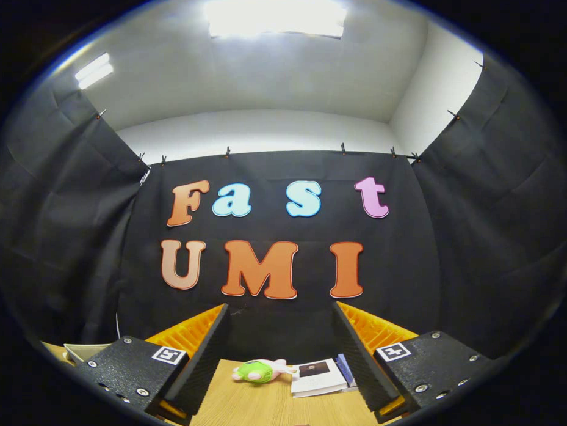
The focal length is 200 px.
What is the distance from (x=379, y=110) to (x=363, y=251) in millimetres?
2661

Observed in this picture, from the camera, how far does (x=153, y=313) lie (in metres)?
0.795

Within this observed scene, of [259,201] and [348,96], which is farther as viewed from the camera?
[348,96]

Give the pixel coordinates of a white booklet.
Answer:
(317, 377)

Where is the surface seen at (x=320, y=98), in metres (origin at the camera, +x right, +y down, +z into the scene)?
(0.521, -1.836, 2.337)

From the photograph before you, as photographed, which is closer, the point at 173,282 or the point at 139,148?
the point at 173,282

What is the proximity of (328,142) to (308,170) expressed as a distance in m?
1.324

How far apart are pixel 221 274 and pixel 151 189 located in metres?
0.924

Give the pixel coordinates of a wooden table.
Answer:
(263,409)

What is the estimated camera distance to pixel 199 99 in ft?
7.727

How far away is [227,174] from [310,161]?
556 millimetres

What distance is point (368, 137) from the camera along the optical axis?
234.4cm

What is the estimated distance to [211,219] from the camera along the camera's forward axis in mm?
1085

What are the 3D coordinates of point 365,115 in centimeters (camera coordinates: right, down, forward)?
(124.5, -170.2, 252.0)

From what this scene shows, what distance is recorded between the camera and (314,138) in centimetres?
230.3

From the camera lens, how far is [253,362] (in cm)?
46.1

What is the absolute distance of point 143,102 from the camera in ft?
7.106

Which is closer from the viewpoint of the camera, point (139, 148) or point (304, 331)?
point (304, 331)

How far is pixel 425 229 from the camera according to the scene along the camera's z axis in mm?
919
